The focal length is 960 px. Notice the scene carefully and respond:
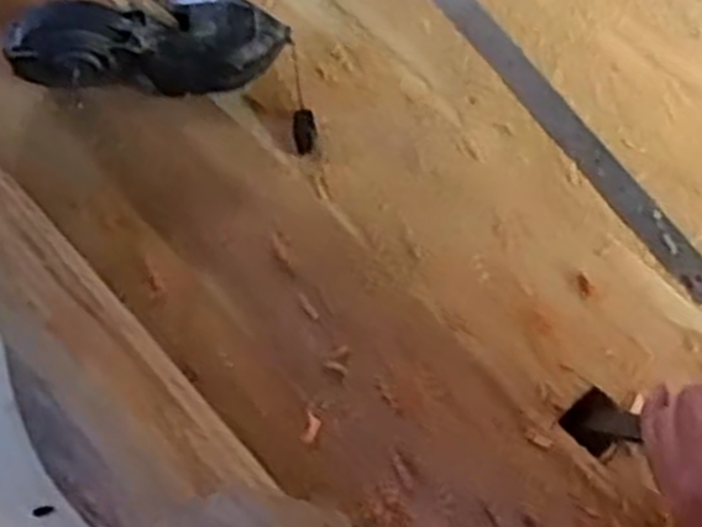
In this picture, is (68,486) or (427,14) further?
(427,14)

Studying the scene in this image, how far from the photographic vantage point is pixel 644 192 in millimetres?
699

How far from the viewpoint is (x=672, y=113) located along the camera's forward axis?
0.718 metres

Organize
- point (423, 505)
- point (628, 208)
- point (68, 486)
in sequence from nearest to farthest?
point (68, 486) → point (423, 505) → point (628, 208)

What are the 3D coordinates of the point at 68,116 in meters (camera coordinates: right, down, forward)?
(-0.211, -0.110, 0.718)

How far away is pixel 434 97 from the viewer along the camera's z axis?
2.380ft

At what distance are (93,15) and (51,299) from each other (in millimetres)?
237

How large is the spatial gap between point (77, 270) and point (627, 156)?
0.398 m

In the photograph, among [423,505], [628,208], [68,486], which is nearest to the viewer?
[68,486]

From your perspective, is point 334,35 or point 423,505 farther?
point 334,35

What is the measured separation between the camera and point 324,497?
0.615 m

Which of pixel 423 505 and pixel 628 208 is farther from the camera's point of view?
pixel 628 208

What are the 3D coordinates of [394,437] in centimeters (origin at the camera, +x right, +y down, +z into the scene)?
(2.8, 11.1, 63.3)

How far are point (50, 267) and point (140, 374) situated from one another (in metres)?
0.089

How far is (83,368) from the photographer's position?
0.500 meters

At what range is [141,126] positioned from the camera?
714 millimetres

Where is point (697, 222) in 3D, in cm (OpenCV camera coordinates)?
(25.0, -3.0, 69.1)

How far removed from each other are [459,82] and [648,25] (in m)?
0.161

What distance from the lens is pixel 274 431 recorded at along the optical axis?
63.1cm

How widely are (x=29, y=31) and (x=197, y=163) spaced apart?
150mm

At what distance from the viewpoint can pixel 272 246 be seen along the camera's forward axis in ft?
2.222

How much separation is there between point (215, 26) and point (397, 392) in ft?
0.952

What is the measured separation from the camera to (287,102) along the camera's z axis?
725 millimetres
